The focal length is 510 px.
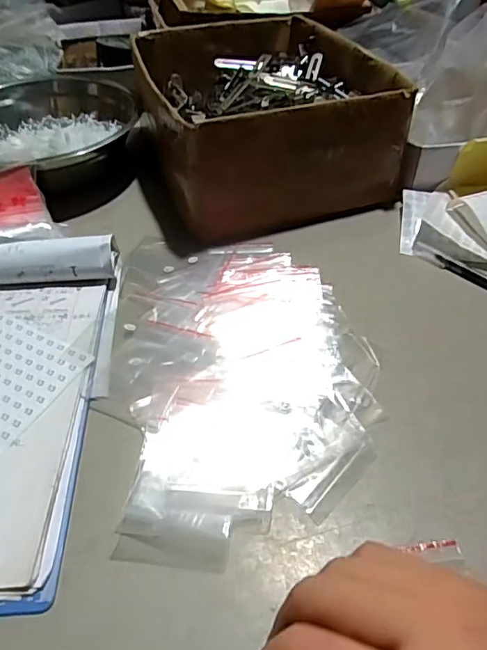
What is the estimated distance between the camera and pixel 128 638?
0.919 ft

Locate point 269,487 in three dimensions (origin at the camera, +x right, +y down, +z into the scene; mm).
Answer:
(17, 109, 341)

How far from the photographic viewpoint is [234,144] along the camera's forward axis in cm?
48.1

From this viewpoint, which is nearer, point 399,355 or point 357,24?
point 399,355

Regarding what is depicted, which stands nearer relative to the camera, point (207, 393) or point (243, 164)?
point (207, 393)

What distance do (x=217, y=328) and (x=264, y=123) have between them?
0.199 metres

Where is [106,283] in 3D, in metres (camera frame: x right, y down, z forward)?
(-0.129, -0.039, 0.480)

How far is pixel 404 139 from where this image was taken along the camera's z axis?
0.546 meters

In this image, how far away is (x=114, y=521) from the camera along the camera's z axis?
32.3 centimetres

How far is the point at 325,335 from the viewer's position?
437mm

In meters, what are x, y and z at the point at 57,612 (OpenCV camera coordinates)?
(-0.105, 0.163, 0.288)

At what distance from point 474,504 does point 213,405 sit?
0.624 feet

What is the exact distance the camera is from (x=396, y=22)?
625mm

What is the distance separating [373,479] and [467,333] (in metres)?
0.174

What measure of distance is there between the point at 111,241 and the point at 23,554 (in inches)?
10.84

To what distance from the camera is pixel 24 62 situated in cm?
74.3

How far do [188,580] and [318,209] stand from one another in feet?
1.302

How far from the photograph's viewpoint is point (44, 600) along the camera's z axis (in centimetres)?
29.1

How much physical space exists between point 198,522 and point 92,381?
5.74 inches

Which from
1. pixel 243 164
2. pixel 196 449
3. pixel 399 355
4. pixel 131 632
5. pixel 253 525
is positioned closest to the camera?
pixel 131 632

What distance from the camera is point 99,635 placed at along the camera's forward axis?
0.920 feet

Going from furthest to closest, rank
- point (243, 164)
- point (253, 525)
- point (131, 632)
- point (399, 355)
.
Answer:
1. point (243, 164)
2. point (399, 355)
3. point (253, 525)
4. point (131, 632)

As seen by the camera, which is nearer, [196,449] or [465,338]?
[196,449]
